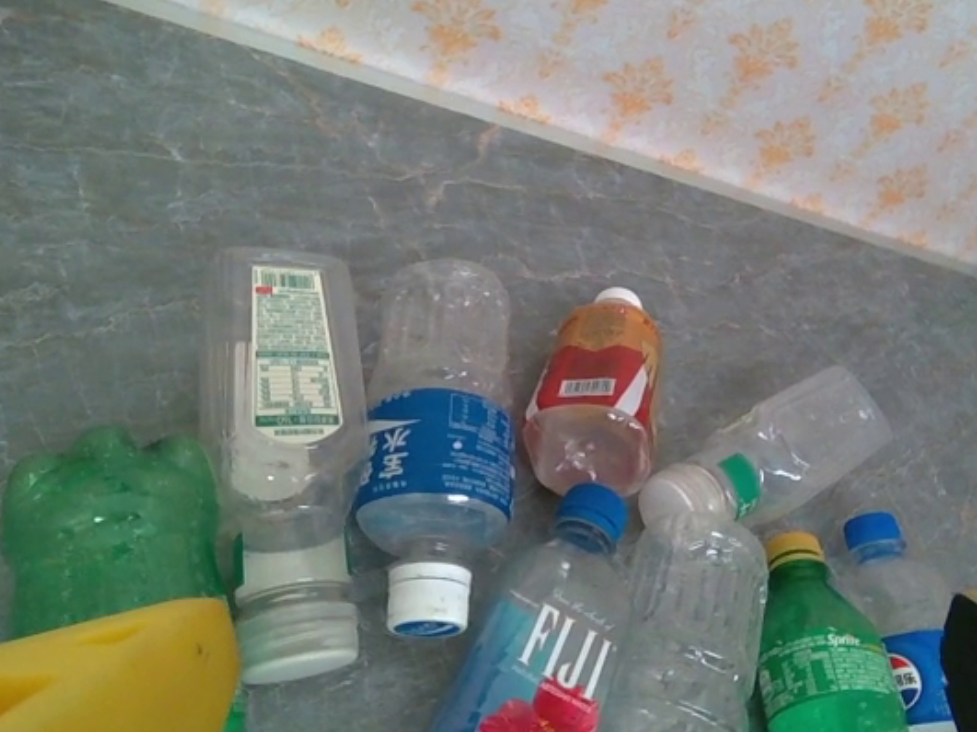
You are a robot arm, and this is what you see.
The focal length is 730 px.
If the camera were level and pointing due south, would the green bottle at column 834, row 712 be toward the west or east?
West.
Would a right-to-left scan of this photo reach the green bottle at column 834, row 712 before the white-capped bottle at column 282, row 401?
Yes.
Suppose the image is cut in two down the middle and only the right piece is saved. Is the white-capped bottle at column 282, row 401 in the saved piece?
No.
